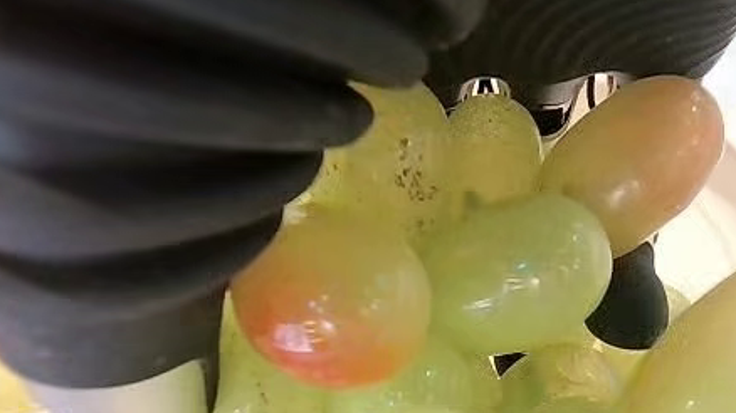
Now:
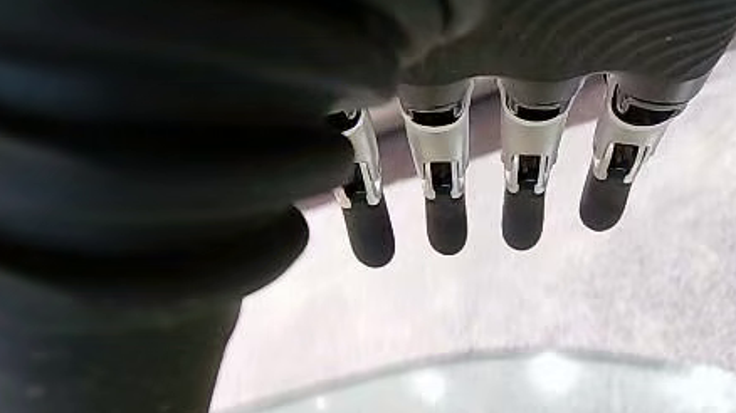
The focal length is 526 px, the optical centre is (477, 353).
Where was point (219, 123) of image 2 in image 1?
on the gripper
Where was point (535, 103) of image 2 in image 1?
on the gripper
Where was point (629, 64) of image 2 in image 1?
on the gripper
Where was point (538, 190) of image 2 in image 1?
moved
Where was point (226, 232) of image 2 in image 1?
on the gripper
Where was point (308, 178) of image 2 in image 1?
on the gripper
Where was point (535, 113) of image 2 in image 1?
on the gripper
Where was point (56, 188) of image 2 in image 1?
on the gripper
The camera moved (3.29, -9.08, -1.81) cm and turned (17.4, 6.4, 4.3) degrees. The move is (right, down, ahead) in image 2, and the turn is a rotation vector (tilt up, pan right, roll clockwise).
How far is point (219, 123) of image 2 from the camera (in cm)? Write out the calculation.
Match in image 1: it moves with the camera, so can't triangulate
Depth ≈ 5.0 cm
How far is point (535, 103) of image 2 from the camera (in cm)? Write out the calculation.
Match in image 1: it moves with the camera, so can't triangulate
Depth ≈ 11.0 cm
